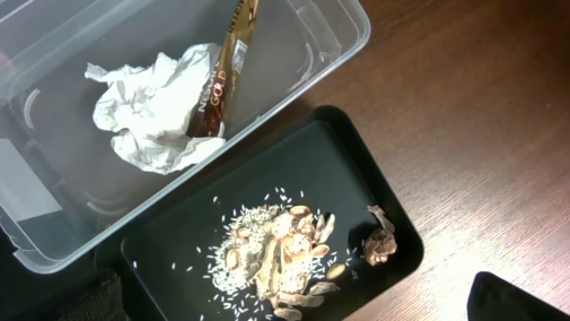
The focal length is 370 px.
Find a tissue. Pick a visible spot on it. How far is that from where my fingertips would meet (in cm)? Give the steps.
Where the fingertips would meet: at (291, 289), depth ≈ 9.5 cm
Tissue: at (143, 106), depth ≈ 31.6 cm
Ahead = object depth - fingertip depth = 31.6 - 9.5 = 22.1 cm
Right of the fingertips ≈ -12.8 cm
Down from the fingertips ≈ -7.6 cm
Total distance = √(ahead² + right² + down²) = √(22.1² + (-12.8)² + (-7.6)²) = 26.6 cm
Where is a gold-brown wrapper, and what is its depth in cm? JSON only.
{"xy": [209, 120], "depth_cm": 33.1}
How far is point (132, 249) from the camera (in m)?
0.369
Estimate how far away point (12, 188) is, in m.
0.294
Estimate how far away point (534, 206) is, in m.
0.421
